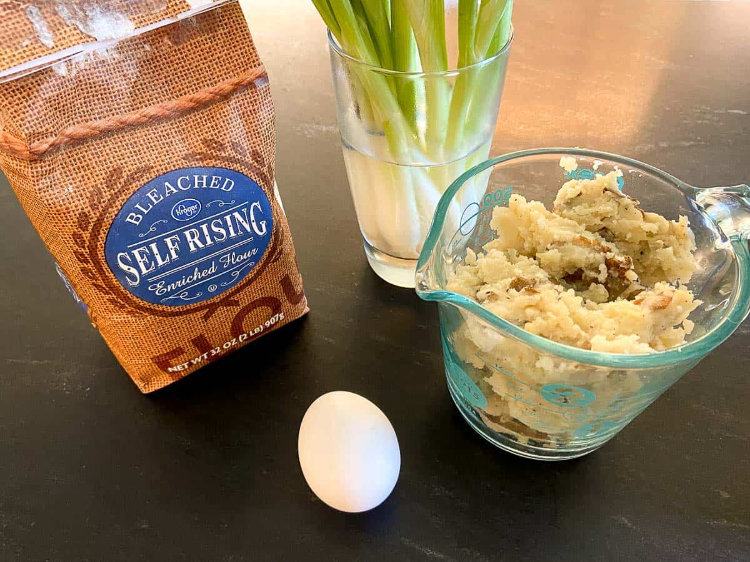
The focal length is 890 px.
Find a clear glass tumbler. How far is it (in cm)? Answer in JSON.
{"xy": [409, 147], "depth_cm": 44.1}
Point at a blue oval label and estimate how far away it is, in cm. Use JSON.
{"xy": [188, 236], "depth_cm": 40.8}
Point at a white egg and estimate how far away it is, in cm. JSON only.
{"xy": [349, 451], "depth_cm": 37.8}
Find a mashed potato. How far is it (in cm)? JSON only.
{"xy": [570, 303], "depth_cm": 36.4}
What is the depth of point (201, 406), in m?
0.441
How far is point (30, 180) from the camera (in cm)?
37.4
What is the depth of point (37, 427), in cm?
43.7
